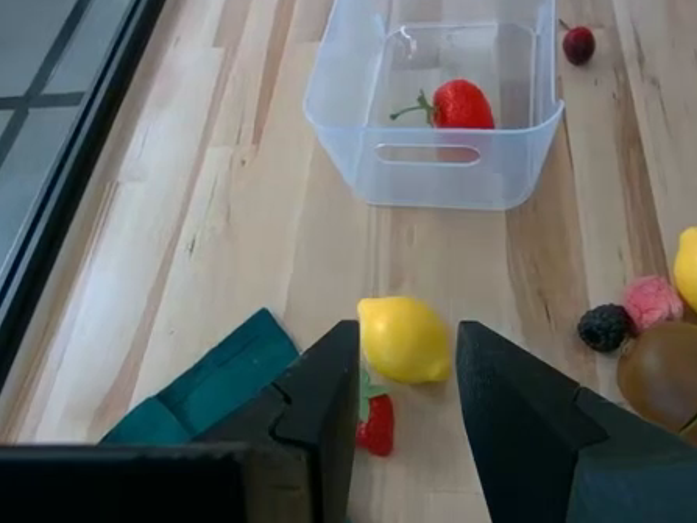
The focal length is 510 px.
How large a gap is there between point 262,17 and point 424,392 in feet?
1.201

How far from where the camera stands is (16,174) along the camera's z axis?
1804 mm

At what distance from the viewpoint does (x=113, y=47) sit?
0.464 metres

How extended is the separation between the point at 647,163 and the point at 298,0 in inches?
13.03

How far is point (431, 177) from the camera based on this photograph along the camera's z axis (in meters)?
0.298

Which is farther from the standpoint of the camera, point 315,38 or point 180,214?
point 315,38

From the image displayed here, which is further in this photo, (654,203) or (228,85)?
(228,85)

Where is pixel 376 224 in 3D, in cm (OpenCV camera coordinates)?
(1.9, -2.5, 33.2)

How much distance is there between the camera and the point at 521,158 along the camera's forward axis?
26.8cm

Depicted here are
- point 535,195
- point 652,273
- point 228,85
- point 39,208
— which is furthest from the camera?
point 228,85

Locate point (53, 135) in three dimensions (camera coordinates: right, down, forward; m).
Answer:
(-1.061, -0.456, 1.856)

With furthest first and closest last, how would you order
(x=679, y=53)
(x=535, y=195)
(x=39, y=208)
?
(x=39, y=208), (x=679, y=53), (x=535, y=195)

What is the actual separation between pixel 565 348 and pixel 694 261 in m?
0.078

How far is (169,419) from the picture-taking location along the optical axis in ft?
0.955

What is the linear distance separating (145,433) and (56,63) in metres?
2.261

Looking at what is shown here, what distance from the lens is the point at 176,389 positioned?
1.000 feet

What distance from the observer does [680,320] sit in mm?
253

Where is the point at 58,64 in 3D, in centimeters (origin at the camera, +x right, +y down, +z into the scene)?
(-116.5, -79.1, 206.5)

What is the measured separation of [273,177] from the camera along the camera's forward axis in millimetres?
370

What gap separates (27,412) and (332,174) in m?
0.249

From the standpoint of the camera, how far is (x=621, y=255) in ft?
0.935

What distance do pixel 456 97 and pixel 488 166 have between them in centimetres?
7.9

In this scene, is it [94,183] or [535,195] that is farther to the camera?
[94,183]
